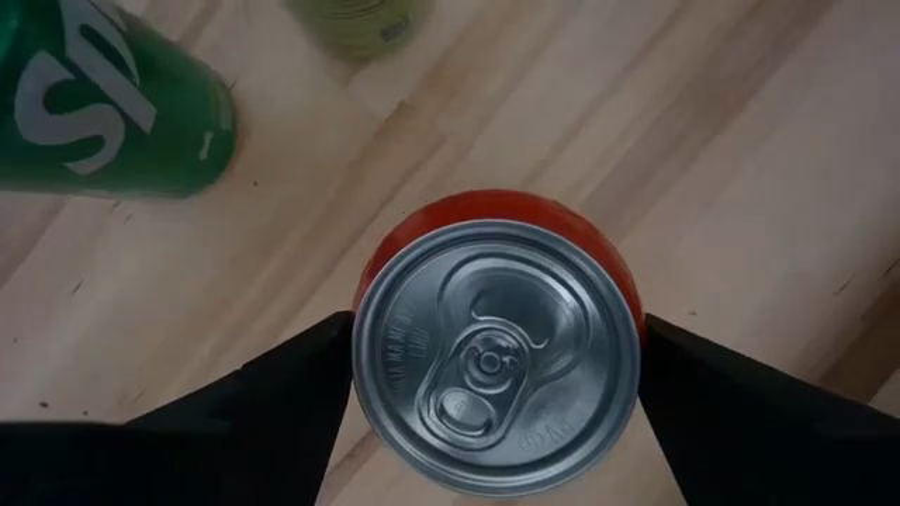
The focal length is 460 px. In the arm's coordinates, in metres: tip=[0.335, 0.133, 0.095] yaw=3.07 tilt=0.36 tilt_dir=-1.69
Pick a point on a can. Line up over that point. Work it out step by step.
Can: at (498, 329)
Going straight down, the gripper lands at: (495, 336)
Error right in the picture ≈ -0.001 m
Error up in the picture ≈ 0.005 m
Picture right, in the arm's axes = (cos(yaw), sin(yaw)) = (cos(3.07), sin(3.07)) = (-0.997, 0.072)
Picture up, in the arm's axes = (-sin(yaw), cos(yaw)) = (-0.072, -0.997)
Move = error right * picture right + error up * picture up = -0.001 * (-0.997, 0.072) + 0.005 * (-0.072, -0.997) = (0.001, -0.005) m
Target = tip + move = (0.335, 0.133) + (0.001, -0.005) = (0.336, 0.128) m
Distance to move = sqrt(0.001^2 + (-0.005)^2) = 0.005 m
Lined up already (within 0.02 m)? 0.005 < 0.02, so yes
